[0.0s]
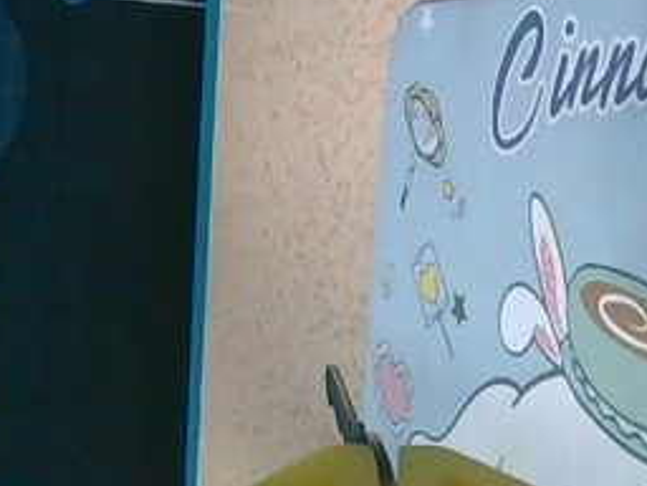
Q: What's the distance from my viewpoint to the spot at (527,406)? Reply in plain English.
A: Looking through the camera, the spot at (527,406) is about 14.5 centimetres away.
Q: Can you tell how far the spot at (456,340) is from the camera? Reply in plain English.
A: The range from the camera to the spot at (456,340) is 16.4 centimetres.
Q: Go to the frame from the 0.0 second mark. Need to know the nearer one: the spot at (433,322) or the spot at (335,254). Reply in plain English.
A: Depth-wise, of the spot at (433,322) and the spot at (335,254), the nearer is the spot at (433,322).
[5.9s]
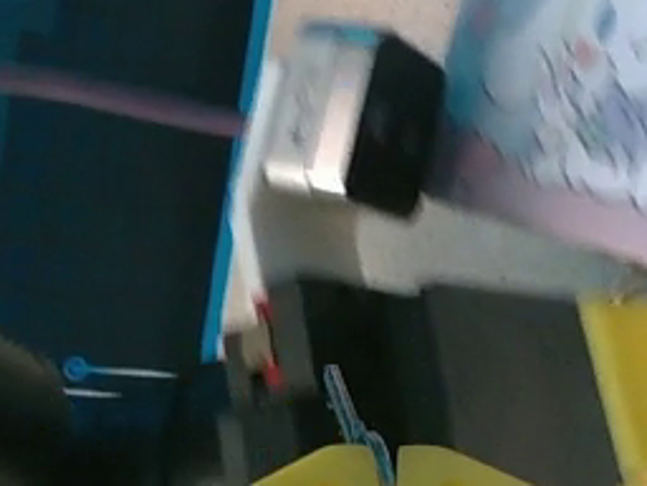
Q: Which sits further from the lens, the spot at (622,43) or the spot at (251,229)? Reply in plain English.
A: Between the spot at (251,229) and the spot at (622,43), the more distant from the lens is the spot at (251,229).
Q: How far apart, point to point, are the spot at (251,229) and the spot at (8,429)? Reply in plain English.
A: The actual distance between the spot at (251,229) and the spot at (8,429) is close to 6.6 centimetres.
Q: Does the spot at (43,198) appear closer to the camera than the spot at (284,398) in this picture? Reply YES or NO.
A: NO.
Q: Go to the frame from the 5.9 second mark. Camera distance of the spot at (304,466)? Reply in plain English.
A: The spot at (304,466) is at a depth of 8.8 centimetres.
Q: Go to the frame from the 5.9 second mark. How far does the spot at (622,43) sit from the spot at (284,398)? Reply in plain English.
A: Going straight from the spot at (284,398) to the spot at (622,43) covers 9.6 centimetres.
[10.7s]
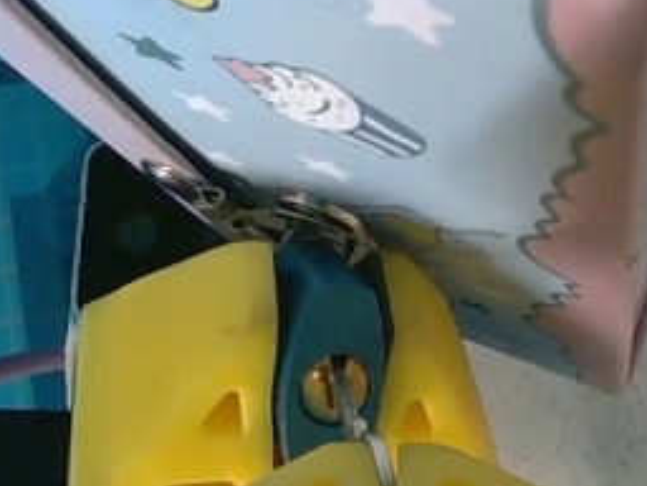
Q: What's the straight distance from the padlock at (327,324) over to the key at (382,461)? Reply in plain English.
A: The vector from the padlock at (327,324) to the key at (382,461) has a length of 2.8 centimetres.
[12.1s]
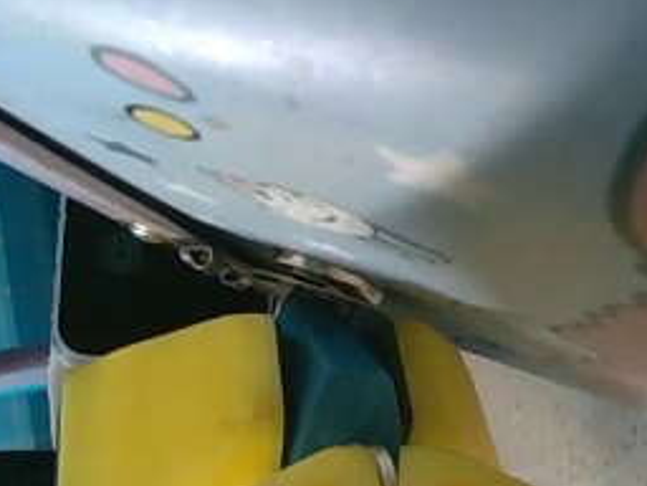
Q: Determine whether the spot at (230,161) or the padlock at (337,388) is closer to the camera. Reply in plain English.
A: Between the spot at (230,161) and the padlock at (337,388), the lens is nearest to the spot at (230,161).
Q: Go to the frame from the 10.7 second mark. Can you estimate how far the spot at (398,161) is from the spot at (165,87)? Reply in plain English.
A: Going straight from the spot at (165,87) to the spot at (398,161) covers 2.4 centimetres.
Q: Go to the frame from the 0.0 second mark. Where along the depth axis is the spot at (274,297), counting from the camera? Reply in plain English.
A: The spot at (274,297) lies at roughly 53.6 centimetres from the camera.
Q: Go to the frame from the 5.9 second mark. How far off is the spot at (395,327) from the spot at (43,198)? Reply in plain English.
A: A straight line from the spot at (43,198) to the spot at (395,327) would be 60.2 centimetres long.
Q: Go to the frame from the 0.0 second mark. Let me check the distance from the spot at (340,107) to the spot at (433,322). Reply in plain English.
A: The Euclidean distance from the spot at (340,107) to the spot at (433,322) measures 28.5 centimetres.
